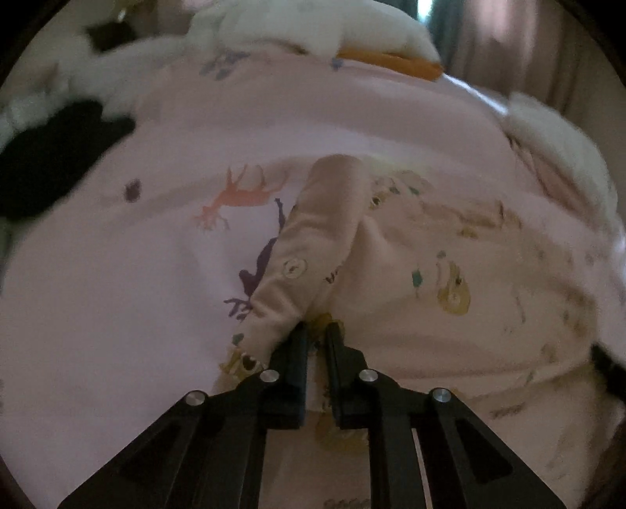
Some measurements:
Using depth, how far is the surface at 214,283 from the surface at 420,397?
Approximately 14.4 cm
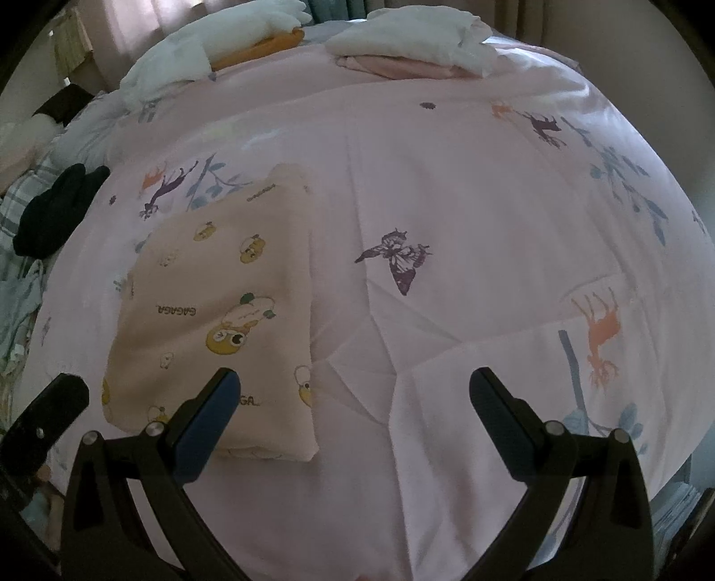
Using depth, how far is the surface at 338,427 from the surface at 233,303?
Approximately 11.2 cm
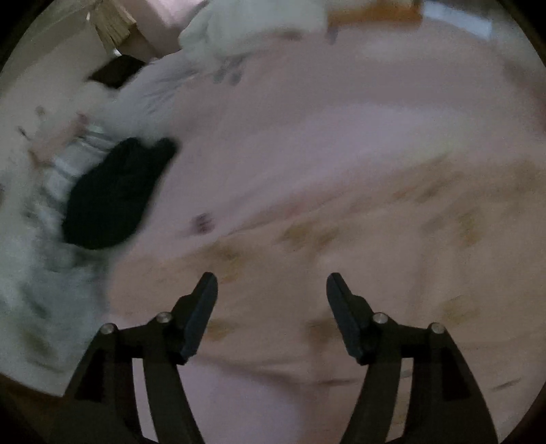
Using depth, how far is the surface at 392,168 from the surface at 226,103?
Approximately 30.6 cm
